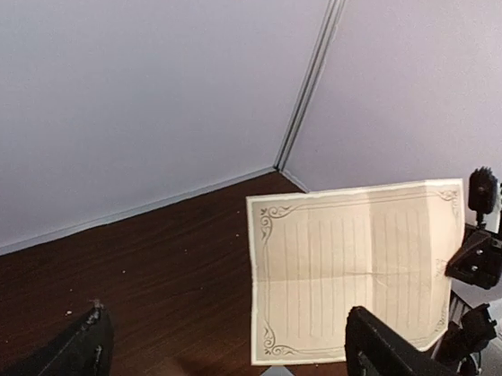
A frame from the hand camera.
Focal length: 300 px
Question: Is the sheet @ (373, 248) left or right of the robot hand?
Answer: right

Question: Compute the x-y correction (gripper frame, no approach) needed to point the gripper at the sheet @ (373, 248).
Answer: 5.5 inches right, 3.6 inches down

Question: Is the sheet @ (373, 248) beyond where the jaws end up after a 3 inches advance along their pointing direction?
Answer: yes

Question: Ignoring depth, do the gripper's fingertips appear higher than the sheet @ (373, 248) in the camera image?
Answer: no

